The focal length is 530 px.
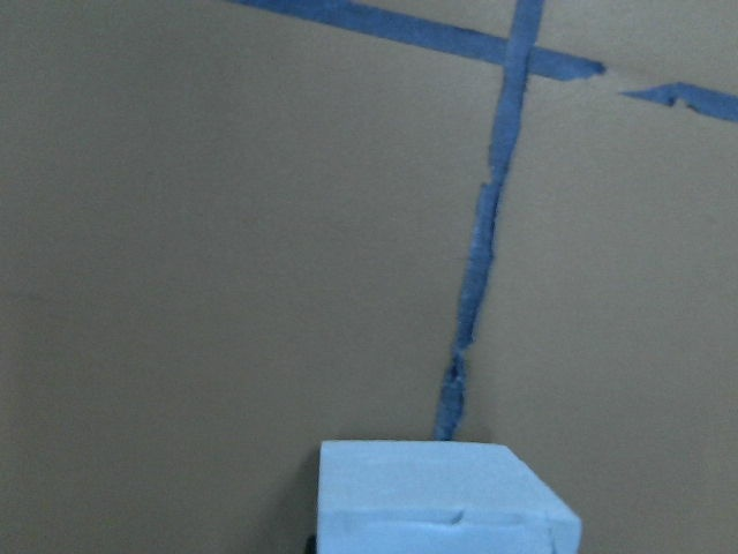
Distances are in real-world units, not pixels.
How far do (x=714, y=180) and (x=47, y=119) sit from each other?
235mm

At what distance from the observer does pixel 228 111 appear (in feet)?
0.59

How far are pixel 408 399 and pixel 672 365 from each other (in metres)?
0.10

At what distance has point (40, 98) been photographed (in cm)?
17.5

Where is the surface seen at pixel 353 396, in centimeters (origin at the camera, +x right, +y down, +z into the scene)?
(-0.6, 4.1, 17.9)

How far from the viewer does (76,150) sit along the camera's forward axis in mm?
176

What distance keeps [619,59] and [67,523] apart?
247 mm

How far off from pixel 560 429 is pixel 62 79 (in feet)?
0.68

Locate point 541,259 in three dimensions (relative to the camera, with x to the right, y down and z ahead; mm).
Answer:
(60, -6, 188)

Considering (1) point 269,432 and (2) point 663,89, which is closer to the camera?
(1) point 269,432

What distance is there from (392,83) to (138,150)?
0.09 metres

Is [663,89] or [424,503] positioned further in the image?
[663,89]

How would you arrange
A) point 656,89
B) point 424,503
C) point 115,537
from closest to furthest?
point 424,503 → point 115,537 → point 656,89

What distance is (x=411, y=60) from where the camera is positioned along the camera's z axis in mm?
188

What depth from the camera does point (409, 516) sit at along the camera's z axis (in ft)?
0.41

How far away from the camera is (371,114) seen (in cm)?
18.5

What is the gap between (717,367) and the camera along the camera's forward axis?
0.19m

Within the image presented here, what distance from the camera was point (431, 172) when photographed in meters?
0.19

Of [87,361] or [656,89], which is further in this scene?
[656,89]

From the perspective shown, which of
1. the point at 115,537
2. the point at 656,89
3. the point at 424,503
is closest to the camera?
the point at 424,503

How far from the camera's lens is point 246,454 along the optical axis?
0.17 meters

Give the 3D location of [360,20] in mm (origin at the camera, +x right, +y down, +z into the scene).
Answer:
(-4, -89, 187)

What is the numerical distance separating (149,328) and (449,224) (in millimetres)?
106
